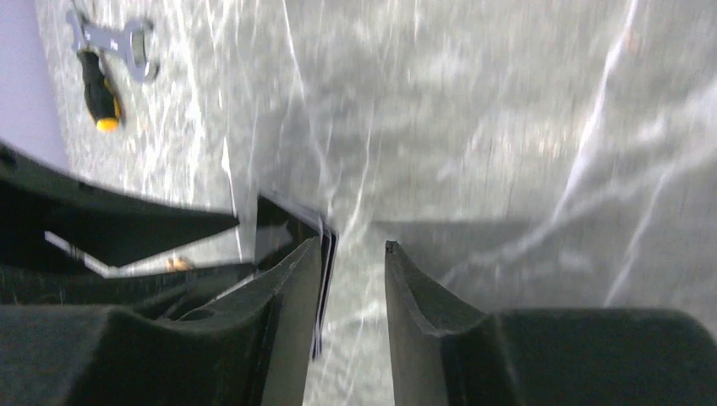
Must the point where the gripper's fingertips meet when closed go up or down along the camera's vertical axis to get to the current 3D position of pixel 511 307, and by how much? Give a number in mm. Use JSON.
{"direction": "down", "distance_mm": 18}

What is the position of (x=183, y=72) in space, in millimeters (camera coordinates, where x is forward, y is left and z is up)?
(256, 128, 91)

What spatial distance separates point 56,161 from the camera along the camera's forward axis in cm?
58.2

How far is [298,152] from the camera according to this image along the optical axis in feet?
0.61

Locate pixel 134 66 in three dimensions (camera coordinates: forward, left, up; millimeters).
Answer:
(292, 186, 108)

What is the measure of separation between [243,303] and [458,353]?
2.19 inches

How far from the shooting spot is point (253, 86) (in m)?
0.20

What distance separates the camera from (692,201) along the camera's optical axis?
3.50 inches

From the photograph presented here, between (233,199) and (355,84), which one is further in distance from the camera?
(233,199)

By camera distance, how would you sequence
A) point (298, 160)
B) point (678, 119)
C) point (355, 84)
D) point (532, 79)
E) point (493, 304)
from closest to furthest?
point (678, 119) < point (532, 79) < point (493, 304) < point (355, 84) < point (298, 160)

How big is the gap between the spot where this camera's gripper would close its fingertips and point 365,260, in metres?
0.02

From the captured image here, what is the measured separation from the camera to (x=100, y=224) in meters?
0.18

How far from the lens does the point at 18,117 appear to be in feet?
1.80

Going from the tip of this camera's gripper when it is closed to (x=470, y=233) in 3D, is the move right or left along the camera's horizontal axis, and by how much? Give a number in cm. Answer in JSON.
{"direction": "right", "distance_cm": 4.3}

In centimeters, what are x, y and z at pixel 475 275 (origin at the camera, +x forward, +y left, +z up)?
(13.2, -4.0, -2.7)

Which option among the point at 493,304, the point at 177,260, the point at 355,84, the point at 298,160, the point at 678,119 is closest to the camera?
the point at 678,119

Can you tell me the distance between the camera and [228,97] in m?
0.22

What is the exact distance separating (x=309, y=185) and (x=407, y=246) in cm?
6.3

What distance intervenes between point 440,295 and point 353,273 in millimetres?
91

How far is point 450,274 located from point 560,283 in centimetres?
3.9

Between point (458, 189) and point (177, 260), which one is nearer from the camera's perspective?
point (458, 189)

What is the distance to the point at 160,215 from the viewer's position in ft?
0.64

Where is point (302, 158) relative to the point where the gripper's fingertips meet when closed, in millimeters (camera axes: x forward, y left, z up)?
(36, 26, 40)

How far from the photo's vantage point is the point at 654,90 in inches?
3.55

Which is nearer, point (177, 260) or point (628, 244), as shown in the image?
point (628, 244)

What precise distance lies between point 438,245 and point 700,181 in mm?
78

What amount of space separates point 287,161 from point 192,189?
124mm
